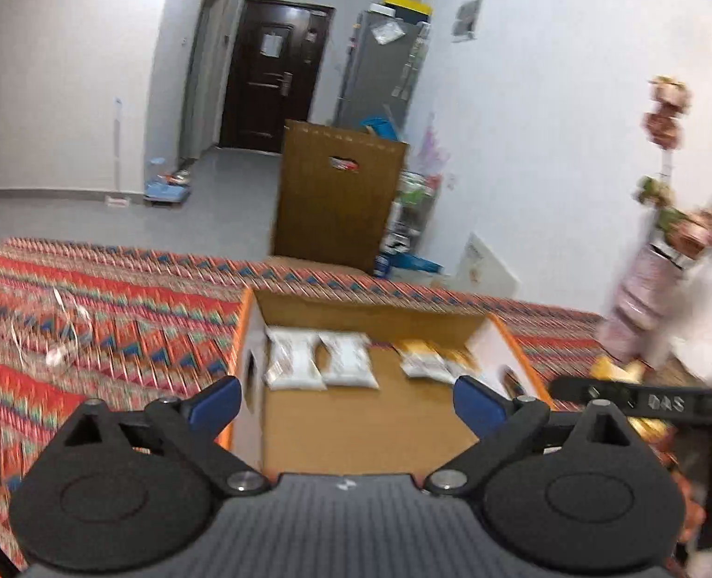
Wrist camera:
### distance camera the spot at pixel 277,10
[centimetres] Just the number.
316.6

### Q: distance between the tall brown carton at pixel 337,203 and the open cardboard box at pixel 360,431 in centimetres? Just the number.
85.3

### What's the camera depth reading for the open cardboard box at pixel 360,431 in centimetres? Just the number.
32.9

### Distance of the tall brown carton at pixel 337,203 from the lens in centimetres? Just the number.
107.3

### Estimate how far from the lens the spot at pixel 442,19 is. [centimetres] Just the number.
196.0

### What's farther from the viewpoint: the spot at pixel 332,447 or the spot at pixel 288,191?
spot at pixel 288,191

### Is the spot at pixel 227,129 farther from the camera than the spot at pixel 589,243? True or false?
True

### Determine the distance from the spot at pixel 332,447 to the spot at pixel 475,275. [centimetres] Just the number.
123.9

